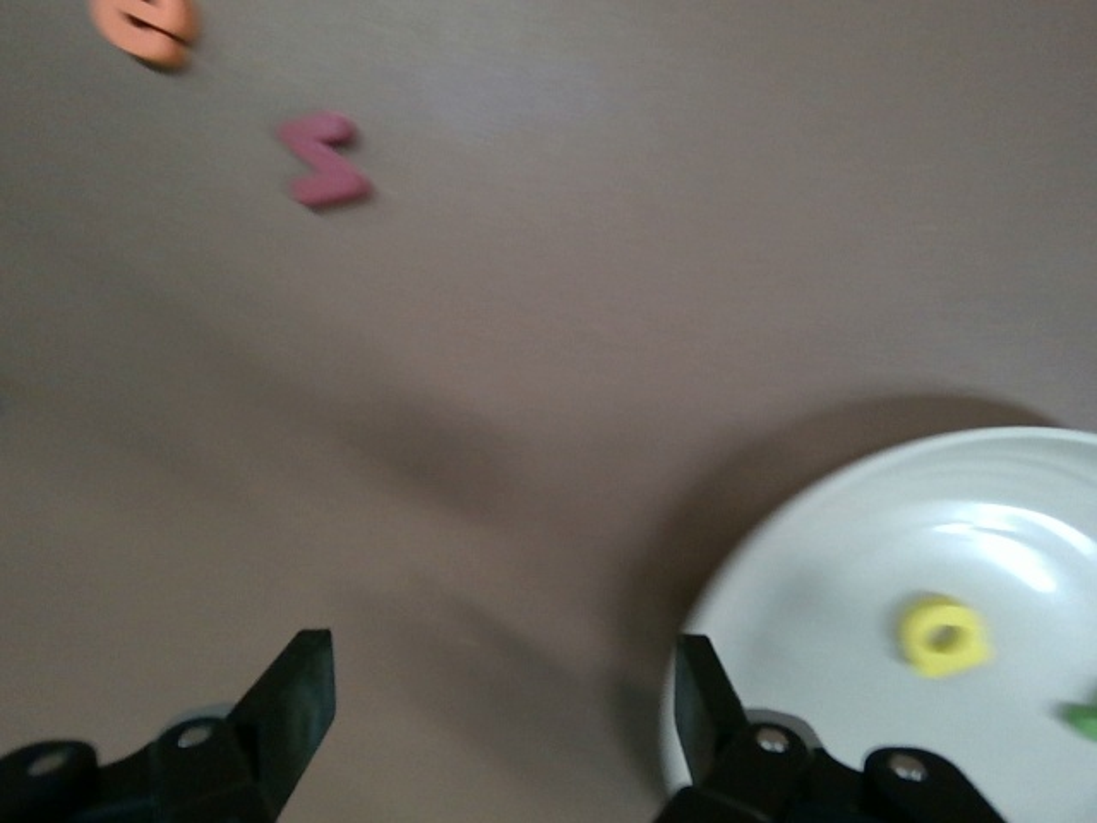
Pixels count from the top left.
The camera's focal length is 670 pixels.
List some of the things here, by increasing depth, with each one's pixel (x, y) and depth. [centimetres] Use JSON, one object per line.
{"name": "yellow letter", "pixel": [940, 635], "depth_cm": 22.4}
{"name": "white plate", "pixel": [799, 619], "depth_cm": 22.5}

